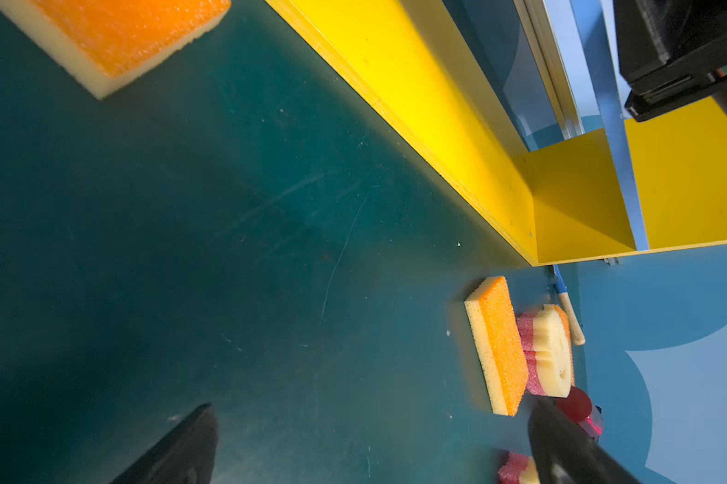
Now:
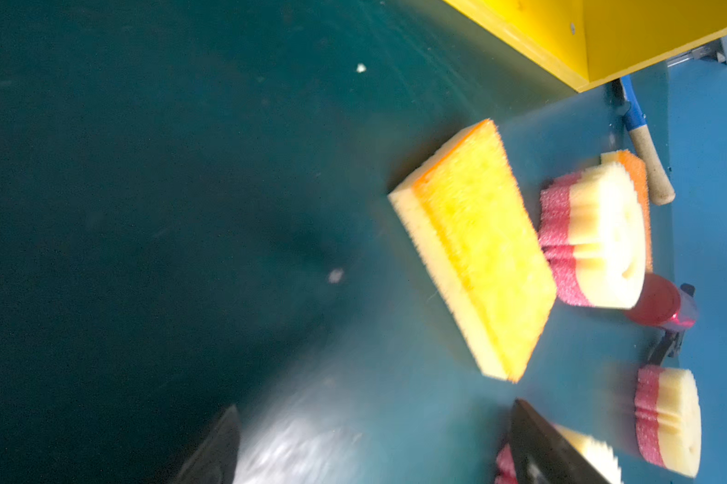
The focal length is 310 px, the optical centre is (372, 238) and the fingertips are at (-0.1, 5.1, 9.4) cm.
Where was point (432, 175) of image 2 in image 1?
[487, 296]
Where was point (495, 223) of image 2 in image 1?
[506, 326]
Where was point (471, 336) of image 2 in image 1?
[491, 386]
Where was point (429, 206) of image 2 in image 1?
[484, 310]
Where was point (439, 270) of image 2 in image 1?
[482, 344]
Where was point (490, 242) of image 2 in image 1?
[504, 335]
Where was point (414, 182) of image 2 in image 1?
[478, 298]
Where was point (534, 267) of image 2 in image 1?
[520, 356]
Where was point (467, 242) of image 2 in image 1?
[496, 332]
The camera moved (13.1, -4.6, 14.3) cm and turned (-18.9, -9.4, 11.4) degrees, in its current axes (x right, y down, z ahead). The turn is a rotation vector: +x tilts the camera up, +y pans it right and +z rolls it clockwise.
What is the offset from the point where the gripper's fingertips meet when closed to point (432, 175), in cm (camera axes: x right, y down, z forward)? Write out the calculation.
Same point in image 1: (487, 296)
Lens distortion: small
Corrected for the turn = (487, 296) rotated by (18.9, 9.4, -11.4) degrees = (550, 162)
Disparity in x = 550 - 432 = 118 px
Pixels from centre = 550 - 372 = 178 px
Depth = (focal length · move right - pixels from centre · move ahead) / disparity = (310 · 13.1 - 178 · 14.3) / 118 = (4061 - 2545.4) / 118 = 1515.6 / 118 = 12.8 cm
Right of the camera ≈ 2.5 cm
Down from the camera ≈ -2.4 cm
From the fingertips = (right, down, depth) - fingertips = (2.5, -2.4, 12.8) - (-0.1, 5.1, 9.4) = (2.6, -7.5, 3.4) cm
Would the fingertips close on that exact spot? no
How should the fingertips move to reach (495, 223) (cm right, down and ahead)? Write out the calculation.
Same point in image 1: (506, 326)
Lens distortion: small
Corrected for the turn = (506, 326) rotated by (18.9, 9.4, -11.4) degrees = (573, 190)
Disparity in x = 573 - 495 = 78 px
Pixels from centre = 573 - 372 = 201 px
Depth = (focal length · move right - pixels from centre · move ahead) / disparity = (310 · 13.1 - 201 · 14.3) / 78 = (4061 - 2874.3) / 78 = 1186.7 / 78 = 15.2 cm
Right of the camera = (x - centre x) · depth / focal length = (495 - 372) · 15.2 / 310 = 6.0 cm
Down from the camera = (y - centre y) · depth / focal length = (223 - 238) · 15.2 / 310 = -0.7 cm
From the fingertips = (right, down, depth) - fingertips = (6.0, -0.7, 15.2) - (-0.1, 5.1, 9.4) = (6.1, -5.8, 5.8) cm
Would the fingertips close on that exact spot? no
